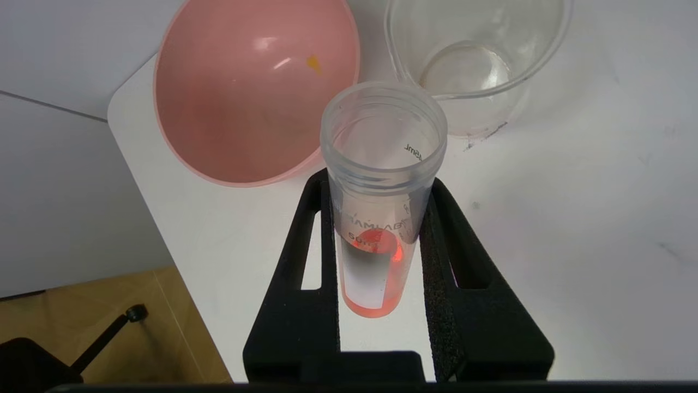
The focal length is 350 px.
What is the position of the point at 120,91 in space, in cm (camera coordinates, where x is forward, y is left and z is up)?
(35.2, 22.7, 10.3)

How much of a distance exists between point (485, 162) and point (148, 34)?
315 millimetres

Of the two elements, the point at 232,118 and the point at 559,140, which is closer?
the point at 559,140

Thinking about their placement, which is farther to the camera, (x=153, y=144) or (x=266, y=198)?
(x=153, y=144)

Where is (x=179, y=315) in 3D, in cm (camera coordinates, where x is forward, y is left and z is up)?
(124.0, 58.8, -43.0)

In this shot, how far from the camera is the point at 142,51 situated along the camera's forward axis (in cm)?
33.1

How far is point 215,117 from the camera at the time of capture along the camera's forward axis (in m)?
0.28

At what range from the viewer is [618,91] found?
0.23 meters

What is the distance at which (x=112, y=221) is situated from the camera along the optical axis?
22.01 inches

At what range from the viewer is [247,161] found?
0.27 meters

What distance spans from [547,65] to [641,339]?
18.8 centimetres

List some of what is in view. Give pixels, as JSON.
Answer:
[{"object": "beaker", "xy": [469, 60]}]

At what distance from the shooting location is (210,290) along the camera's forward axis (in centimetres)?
31.3

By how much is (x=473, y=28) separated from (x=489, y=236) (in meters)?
0.15

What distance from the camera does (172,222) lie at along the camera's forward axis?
327 mm

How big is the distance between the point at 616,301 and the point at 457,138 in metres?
0.15

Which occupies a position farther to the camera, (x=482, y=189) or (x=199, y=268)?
(x=199, y=268)

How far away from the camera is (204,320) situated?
31.4 cm
